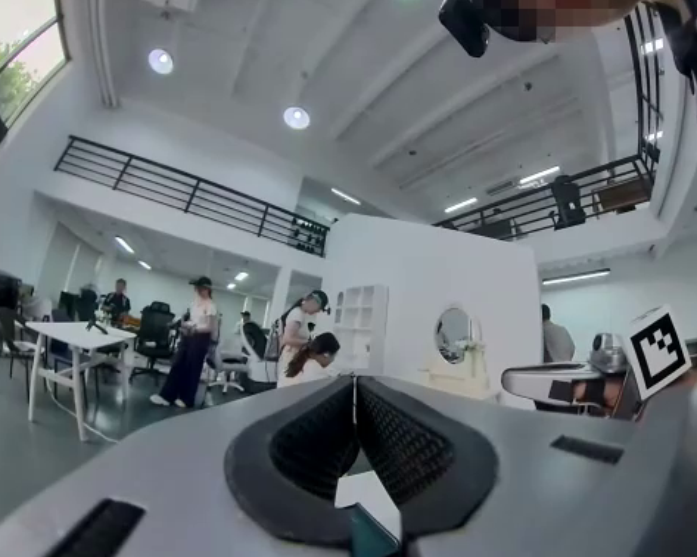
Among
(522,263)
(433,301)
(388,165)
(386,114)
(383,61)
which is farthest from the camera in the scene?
(388,165)

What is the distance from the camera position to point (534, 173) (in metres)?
5.184

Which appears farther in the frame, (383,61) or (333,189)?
(333,189)

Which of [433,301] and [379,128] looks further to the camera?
[379,128]

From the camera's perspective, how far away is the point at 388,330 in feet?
9.799

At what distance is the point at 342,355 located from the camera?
3352mm

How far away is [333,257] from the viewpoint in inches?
185.11

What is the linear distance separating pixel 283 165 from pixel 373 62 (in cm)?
310.9

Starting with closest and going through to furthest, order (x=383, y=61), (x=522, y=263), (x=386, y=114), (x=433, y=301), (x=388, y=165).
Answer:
(x=522, y=263) < (x=433, y=301) < (x=383, y=61) < (x=386, y=114) < (x=388, y=165)

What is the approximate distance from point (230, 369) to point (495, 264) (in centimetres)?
380.1

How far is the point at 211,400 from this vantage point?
8.406 feet

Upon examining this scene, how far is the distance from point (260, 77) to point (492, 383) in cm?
665.3

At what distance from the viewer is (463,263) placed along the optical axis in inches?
91.65

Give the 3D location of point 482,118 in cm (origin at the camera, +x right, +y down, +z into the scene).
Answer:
(334.7, -397.7, 426.8)

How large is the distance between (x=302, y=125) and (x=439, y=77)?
3.214m

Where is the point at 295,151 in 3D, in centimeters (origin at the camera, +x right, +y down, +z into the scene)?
(-136.2, -322.7, 508.0)

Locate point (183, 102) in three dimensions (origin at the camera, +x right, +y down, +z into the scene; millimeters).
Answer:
(-3789, -3943, 3529)

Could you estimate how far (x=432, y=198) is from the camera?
7296mm

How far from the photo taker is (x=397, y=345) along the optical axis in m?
2.804

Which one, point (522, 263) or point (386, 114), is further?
point (386, 114)

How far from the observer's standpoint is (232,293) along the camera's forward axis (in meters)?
7.859

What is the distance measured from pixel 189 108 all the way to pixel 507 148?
8097 millimetres

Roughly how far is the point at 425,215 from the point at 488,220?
3.699 meters
